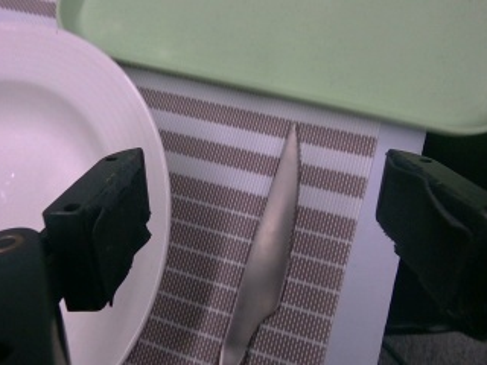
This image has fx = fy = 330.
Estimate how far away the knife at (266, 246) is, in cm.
16.5
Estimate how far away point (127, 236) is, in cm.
8.8
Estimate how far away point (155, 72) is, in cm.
20.1
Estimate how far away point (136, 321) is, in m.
0.14
